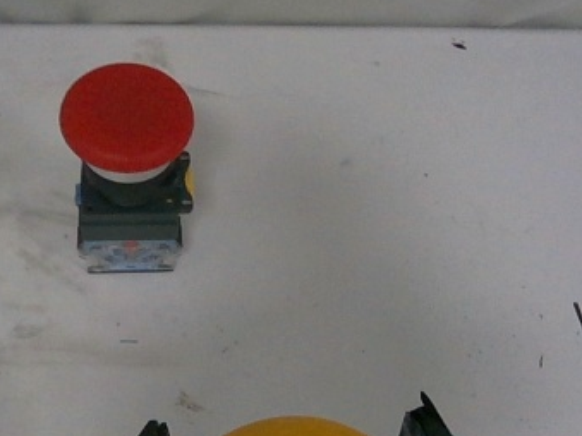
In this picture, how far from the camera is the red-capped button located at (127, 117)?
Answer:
That's 7.7 in.
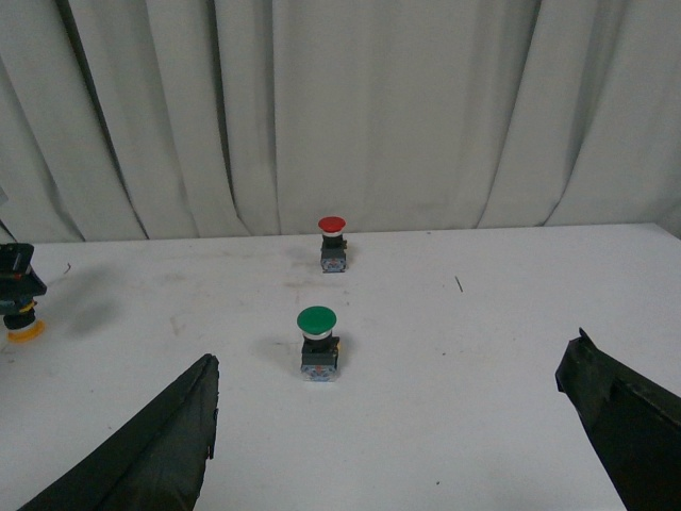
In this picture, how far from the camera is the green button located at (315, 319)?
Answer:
That's 16.4 in.
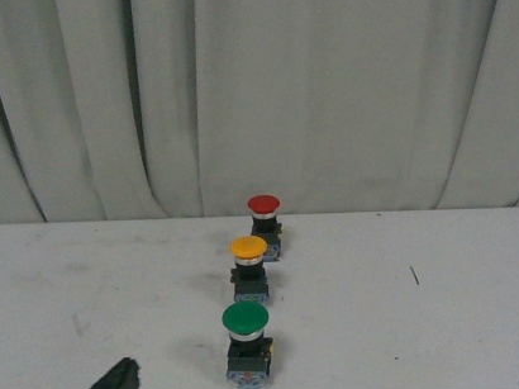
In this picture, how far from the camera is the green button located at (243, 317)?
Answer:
That's 16.5 in.
